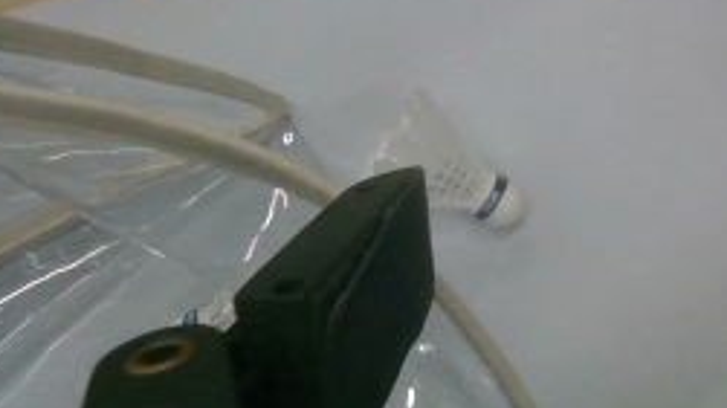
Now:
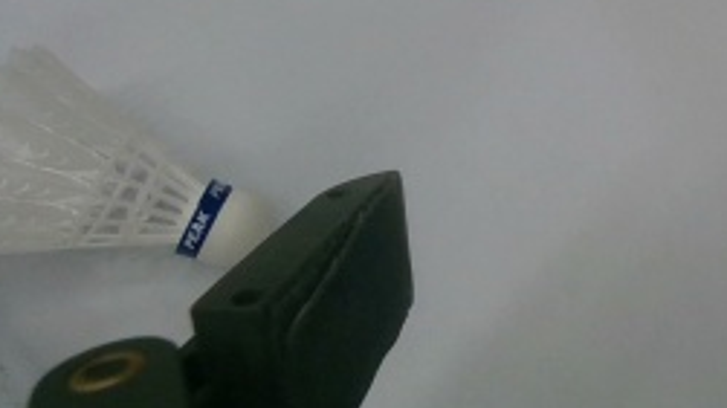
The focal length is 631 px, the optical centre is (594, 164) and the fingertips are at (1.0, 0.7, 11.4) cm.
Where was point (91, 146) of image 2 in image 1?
[435, 146]
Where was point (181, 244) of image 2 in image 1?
[481, 209]
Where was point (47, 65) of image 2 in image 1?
[424, 97]
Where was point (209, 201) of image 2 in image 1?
[499, 184]
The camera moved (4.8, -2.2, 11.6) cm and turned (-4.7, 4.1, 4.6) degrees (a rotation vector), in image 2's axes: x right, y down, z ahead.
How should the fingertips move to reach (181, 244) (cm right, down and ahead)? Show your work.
Same point in image 1: (481, 209)
Lens distortion: small
Corrected for the turn = (481, 209) rotated by (4.7, -4.1, -4.6) degrees = (436, 168)
Disparity in x = 436 - 181 = 255 px
Pixels from centre = 436 - 594 = -158 px
Depth = (focal length × move right - pixels from centre × move ahead) / disparity = (631 × 4.8 - (-158) × 11.6) / 255 = (3028.8 - (-1832.8)) / 255 = 4861.6 / 255 = 19.1 cm
Right of the camera ≈ -12.7 cm
Down from the camera ≈ 2.4 cm
From the fingertips = (right, down, depth) - fingertips = (-12.7, 2.4, 19.1) - (1.0, 0.7, 11.4) = (-13.7, 1.7, 7.7) cm
Would closing now pinch that exact spot? no
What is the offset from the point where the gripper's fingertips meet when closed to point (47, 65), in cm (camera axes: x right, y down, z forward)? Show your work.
Same point in image 1: (424, 97)
Lens distortion: small
Corrected for the turn = (424, 97) rotated by (4.7, -4.1, -4.6) degrees = (365, 58)
Disparity in x = 365 - 47 = 318 px
Pixels from centre = 365 - 594 = -229 px
Depth = (focal length × move right - pixels from centre × move ahead) / disparity = (631 × 4.8 - (-229) × 11.6) / 318 = (3028.8 - (-2656.4)) / 318 = 5685.2 / 318 = 17.9 cm
Right of the camera ≈ -15.7 cm
Down from the camera ≈ -2.9 cm
From the fingertips = (right, down, depth) - fingertips = (-15.7, -2.9, 17.9) - (1.0, 0.7, 11.4) = (-16.7, -3.6, 6.5) cm
Would closing now pinch that exact spot? no
